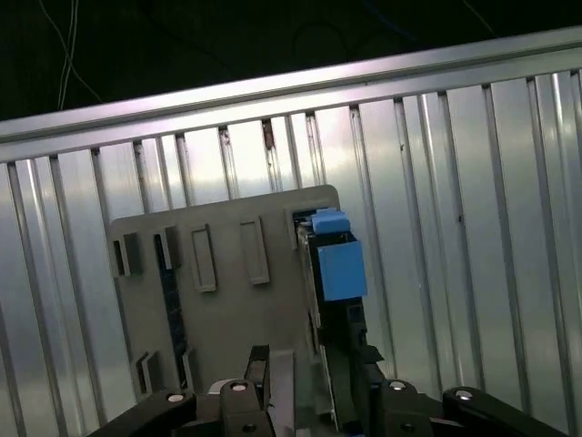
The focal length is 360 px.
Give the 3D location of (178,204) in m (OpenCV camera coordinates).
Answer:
(-0.099, -0.016, 0.326)

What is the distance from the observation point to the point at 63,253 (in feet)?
1.087

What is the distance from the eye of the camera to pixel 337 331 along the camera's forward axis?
0.569 ft

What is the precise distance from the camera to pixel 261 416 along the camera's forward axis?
0.094m

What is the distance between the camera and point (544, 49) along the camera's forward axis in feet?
1.026

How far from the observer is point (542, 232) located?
322 millimetres

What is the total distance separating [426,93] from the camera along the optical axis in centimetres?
31.9

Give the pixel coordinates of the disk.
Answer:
[339, 268]

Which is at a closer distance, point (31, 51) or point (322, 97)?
point (322, 97)

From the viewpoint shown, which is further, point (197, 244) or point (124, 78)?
point (124, 78)

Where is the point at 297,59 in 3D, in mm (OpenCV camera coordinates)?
(28, -506, 1119)

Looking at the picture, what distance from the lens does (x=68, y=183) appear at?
0.328 metres

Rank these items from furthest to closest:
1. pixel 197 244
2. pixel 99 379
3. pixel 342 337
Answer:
pixel 99 379 → pixel 197 244 → pixel 342 337

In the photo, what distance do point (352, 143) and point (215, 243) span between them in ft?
0.496

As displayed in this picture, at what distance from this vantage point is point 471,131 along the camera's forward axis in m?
0.320

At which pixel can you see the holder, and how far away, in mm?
(226, 301), 322 mm

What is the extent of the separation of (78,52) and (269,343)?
4.059 ft

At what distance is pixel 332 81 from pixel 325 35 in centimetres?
91.9

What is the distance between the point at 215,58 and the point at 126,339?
3.319ft
